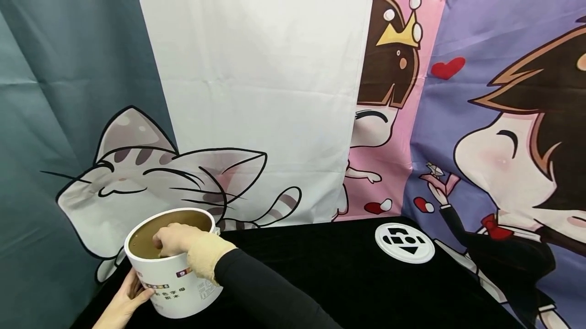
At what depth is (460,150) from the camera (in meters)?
0.57

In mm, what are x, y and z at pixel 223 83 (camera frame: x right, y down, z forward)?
(-177, -225, 529)

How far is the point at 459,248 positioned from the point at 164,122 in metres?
0.91

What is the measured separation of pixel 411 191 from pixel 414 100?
357mm

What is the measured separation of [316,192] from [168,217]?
0.44m

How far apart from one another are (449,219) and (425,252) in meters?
0.14

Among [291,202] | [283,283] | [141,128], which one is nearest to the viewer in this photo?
[283,283]

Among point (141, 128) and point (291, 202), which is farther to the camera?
point (291, 202)

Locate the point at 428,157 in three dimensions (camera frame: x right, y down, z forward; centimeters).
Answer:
(42.7, -2.7, 67.8)

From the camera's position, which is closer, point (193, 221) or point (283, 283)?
point (283, 283)

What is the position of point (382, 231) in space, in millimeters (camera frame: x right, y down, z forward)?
(316, 263, 765)

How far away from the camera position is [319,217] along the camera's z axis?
80.9cm

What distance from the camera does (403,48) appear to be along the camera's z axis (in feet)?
1.85

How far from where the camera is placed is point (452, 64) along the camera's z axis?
53.0cm

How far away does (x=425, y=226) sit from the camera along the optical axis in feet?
2.50

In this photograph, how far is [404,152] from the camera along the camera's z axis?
26.61 inches

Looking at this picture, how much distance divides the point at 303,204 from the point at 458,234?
0.46 m

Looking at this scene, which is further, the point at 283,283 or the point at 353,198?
the point at 353,198

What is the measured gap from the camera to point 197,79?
521 mm

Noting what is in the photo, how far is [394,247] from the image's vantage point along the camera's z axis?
68.9cm

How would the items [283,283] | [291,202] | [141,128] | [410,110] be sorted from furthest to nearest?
[291,202], [410,110], [141,128], [283,283]

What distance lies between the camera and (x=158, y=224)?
0.54m

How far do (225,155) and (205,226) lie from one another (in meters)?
0.23
